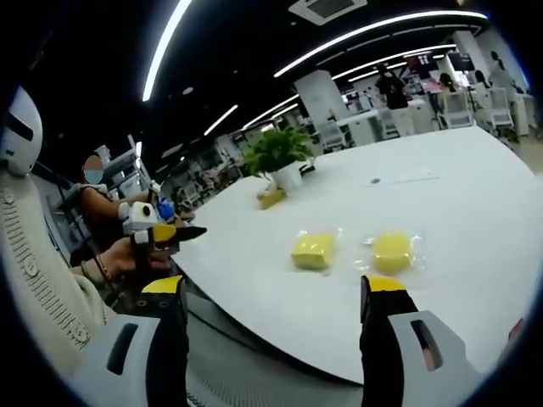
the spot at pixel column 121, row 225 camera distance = 27.2 cm
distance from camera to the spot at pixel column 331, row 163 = 103.3 cm
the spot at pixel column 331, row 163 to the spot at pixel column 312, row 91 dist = 484.2 cm
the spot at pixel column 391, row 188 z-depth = 48.5 cm
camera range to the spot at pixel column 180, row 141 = 494.0 cm
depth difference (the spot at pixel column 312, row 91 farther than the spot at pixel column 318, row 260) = 430.2 cm
